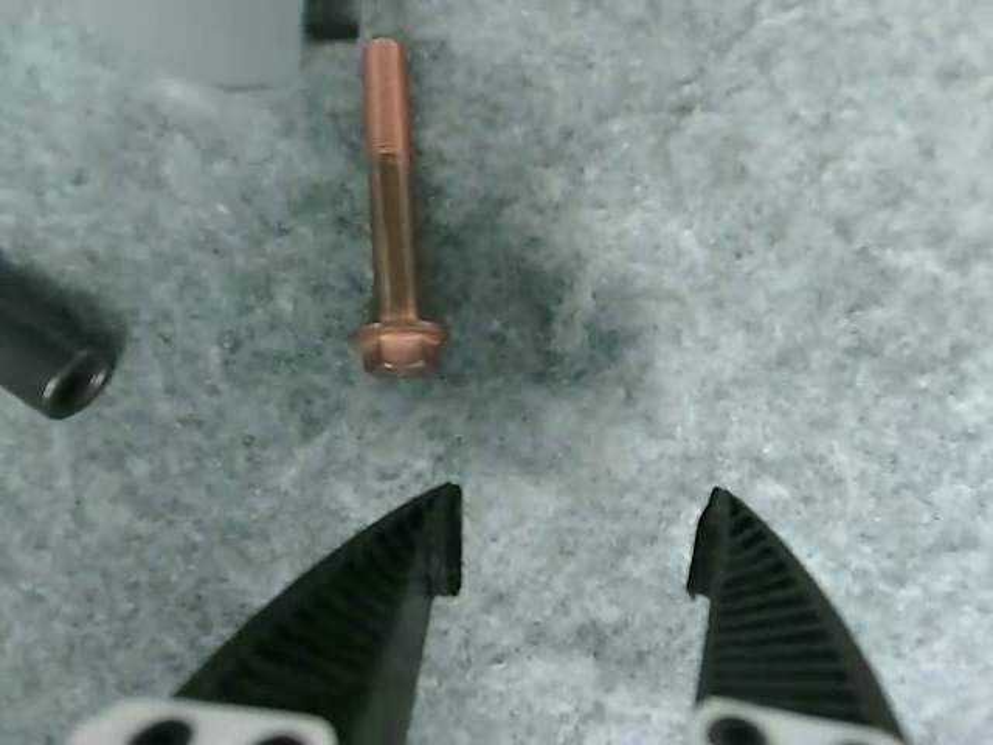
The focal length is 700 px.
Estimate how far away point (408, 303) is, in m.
0.14
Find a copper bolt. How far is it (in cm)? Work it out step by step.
Pixel: (391, 218)
Edges: (398, 42), (398, 374)
Size in pixels = 374 - 42 = 332 px
True size ≈ 7.3 cm
Depth = focal length * true size / size in pixels = 700 * 7.3 / 332 = 15.4 cm
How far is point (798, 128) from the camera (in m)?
0.17
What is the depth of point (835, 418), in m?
0.16
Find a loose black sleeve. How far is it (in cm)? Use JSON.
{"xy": [50, 362], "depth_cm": 13.2}
